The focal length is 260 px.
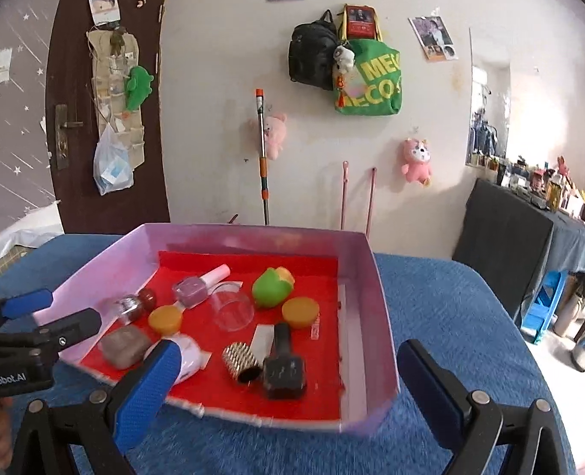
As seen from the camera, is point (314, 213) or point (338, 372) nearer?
point (338, 372)

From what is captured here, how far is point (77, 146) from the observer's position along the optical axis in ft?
2.42

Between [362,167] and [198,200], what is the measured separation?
946mm

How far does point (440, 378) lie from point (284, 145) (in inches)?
53.33

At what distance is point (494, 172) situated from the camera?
1.14 meters

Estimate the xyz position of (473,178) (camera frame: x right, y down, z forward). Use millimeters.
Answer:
(1049, -375, 1249)

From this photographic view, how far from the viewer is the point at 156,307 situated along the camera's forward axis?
280 mm

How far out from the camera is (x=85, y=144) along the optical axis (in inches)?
30.83

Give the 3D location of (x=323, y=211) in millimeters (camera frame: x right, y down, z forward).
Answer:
(167, -145, 1436)

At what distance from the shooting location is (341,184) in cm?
136.4

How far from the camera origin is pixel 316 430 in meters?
0.13

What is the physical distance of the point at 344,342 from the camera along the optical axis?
0.776 feet

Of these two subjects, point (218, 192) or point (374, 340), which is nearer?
point (374, 340)

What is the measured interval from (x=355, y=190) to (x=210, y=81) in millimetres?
986

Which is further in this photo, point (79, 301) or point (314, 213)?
point (314, 213)

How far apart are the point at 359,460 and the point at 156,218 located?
5.108 feet

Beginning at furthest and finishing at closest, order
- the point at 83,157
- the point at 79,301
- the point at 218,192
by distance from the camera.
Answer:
the point at 218,192 → the point at 83,157 → the point at 79,301

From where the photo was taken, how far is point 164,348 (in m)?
0.09

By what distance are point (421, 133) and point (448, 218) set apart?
523 mm

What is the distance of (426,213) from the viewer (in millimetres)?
1363

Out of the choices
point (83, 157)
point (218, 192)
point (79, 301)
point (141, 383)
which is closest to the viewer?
point (141, 383)

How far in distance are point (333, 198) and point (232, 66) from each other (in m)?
0.92

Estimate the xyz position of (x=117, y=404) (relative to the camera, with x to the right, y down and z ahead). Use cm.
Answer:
(-5.3, 4.8, 5.4)
